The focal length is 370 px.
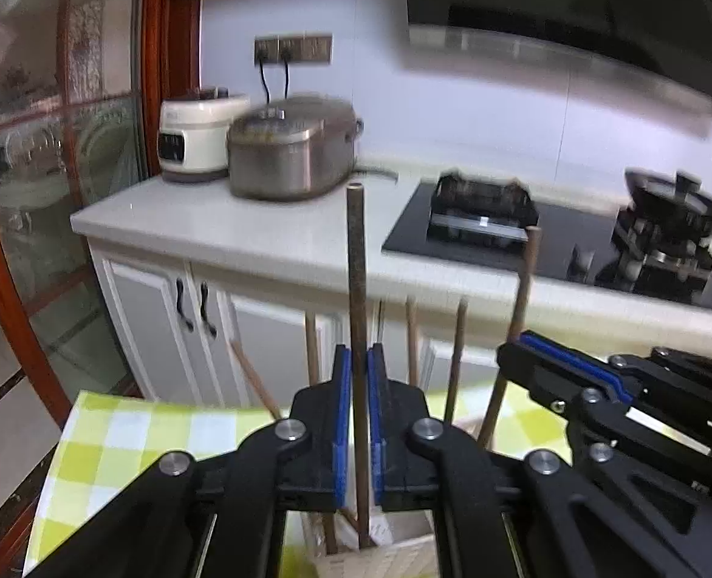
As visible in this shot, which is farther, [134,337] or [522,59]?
[134,337]

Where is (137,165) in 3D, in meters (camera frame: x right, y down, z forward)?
(-0.774, -0.424, 1.110)

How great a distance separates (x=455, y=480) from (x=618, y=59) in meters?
1.00

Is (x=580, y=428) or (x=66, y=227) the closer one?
(x=580, y=428)

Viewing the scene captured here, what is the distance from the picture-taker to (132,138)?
105.2cm

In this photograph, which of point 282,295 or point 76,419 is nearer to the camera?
point 76,419

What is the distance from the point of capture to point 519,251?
61.9 cm

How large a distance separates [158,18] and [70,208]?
682 millimetres

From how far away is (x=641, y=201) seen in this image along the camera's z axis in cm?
61.2

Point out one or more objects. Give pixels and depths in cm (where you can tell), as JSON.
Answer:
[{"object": "white woven holder", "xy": [392, 558], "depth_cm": 19.4}, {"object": "wok", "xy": [683, 204]}, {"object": "yellow-green checked cloth", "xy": [117, 441], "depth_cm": 35.8}, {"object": "black hob", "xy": [561, 254], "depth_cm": 61.3}, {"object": "dark brown chopstick", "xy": [355, 260]}, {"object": "white counter", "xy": [252, 229], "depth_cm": 67.3}]

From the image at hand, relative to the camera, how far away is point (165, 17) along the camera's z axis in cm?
89.3

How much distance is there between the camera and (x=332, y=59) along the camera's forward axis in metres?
0.93

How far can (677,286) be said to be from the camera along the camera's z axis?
0.53 metres

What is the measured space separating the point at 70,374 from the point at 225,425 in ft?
3.12

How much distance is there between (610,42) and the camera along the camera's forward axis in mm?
578

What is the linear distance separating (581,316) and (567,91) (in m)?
0.69

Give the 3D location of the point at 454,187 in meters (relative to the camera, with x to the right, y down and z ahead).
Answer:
(0.199, -0.202, 0.717)

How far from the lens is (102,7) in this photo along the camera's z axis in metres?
0.69
